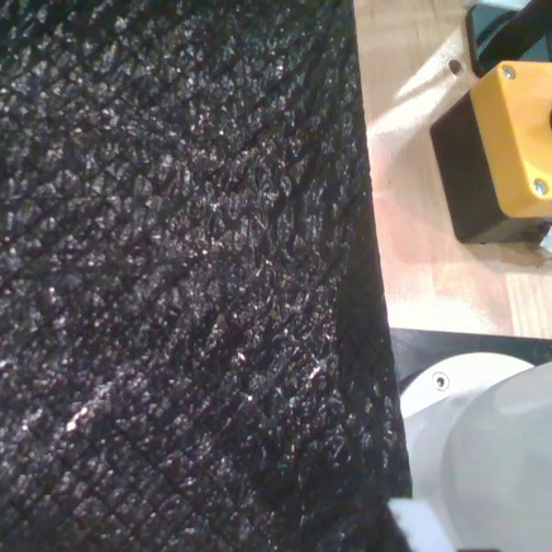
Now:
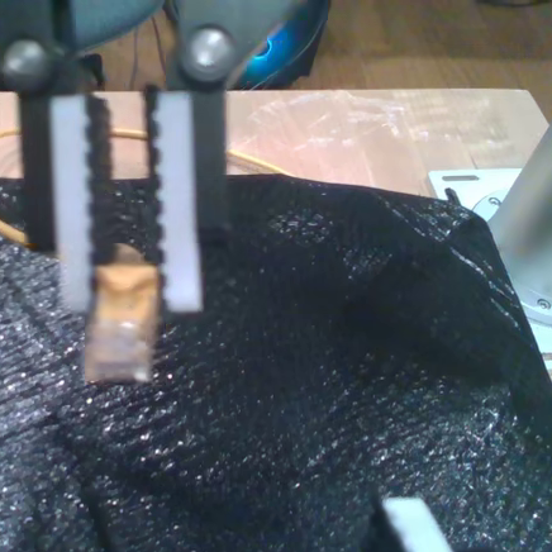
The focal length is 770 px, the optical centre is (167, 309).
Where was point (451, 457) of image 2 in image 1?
out of view
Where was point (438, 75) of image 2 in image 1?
out of view
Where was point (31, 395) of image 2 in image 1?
out of view
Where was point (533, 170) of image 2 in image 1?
out of view
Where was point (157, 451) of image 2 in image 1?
out of view
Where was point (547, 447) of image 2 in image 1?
out of view
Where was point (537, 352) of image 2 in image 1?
out of view
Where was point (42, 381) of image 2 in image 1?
out of view
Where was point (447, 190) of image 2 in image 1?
out of view
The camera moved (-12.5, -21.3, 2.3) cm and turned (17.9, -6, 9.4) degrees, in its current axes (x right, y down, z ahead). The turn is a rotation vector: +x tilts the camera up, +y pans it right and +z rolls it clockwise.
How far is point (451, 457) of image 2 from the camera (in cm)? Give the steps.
Match in image 1: out of view, so can't triangulate
Depth by eye ≈ 38.6 cm
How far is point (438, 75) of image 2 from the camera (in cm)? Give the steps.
Match in image 1: out of view, so can't triangulate
Depth by eye ≈ 209.0 cm
